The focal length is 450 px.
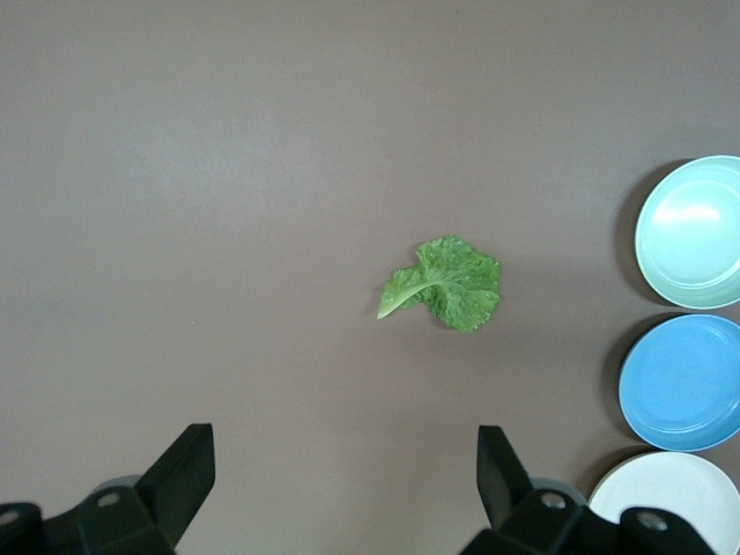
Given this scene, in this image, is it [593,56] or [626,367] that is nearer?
[593,56]

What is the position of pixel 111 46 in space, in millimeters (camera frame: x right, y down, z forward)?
(-330, -297, 559)

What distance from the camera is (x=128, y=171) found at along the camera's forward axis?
1.911 feet

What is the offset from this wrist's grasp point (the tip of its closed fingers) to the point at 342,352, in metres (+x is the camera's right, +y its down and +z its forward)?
(-0.032, 0.034, 0.458)

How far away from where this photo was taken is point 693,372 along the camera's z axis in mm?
622

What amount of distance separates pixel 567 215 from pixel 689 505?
0.47 metres

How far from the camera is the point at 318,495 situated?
0.66 meters

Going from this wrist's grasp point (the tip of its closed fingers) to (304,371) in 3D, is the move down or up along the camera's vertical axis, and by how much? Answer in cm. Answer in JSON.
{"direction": "down", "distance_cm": 6.2}

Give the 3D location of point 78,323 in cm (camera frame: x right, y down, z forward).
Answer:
(-40.8, 5.6, 61.3)

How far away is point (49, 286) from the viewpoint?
1.983 ft

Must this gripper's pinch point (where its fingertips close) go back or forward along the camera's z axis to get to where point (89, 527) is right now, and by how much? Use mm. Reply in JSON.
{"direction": "back", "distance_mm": 70}

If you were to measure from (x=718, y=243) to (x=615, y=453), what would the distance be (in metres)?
0.33

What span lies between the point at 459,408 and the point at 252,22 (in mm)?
580

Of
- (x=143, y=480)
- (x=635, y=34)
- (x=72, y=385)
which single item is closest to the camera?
(x=143, y=480)

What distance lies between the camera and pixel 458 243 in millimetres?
595

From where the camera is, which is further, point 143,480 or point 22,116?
point 22,116

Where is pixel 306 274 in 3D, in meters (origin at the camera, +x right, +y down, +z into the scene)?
(-0.090, -0.011, 0.606)

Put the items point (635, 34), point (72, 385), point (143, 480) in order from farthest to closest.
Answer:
point (72, 385)
point (635, 34)
point (143, 480)

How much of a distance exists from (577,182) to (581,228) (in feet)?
0.20

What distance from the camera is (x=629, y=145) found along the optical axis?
22.92 inches

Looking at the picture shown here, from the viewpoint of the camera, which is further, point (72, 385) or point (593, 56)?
point (72, 385)

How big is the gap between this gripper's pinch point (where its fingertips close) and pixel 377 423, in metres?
0.49

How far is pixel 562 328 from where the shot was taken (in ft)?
2.03

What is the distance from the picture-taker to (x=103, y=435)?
63.8cm

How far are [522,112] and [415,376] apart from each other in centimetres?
37.9

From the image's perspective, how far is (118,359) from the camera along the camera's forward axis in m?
0.62

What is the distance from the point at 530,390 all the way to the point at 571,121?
1.203 feet
